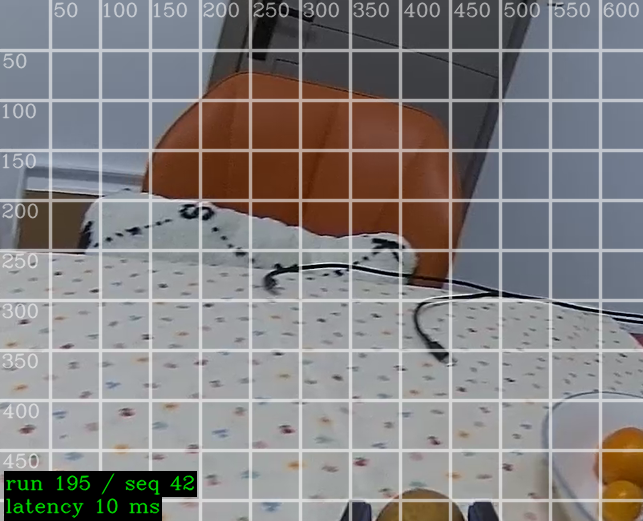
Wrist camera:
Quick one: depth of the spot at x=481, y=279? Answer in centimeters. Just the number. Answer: 178.7
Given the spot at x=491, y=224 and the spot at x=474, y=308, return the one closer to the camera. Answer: spot at x=474, y=308
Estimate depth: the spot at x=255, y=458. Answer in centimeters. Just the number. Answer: 29.4
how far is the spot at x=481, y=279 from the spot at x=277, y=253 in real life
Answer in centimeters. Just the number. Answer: 110.7
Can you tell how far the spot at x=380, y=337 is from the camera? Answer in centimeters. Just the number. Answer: 46.3
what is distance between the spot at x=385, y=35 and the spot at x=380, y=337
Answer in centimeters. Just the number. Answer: 142.5
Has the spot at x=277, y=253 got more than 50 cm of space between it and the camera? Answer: yes
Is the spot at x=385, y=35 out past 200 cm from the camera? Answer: no
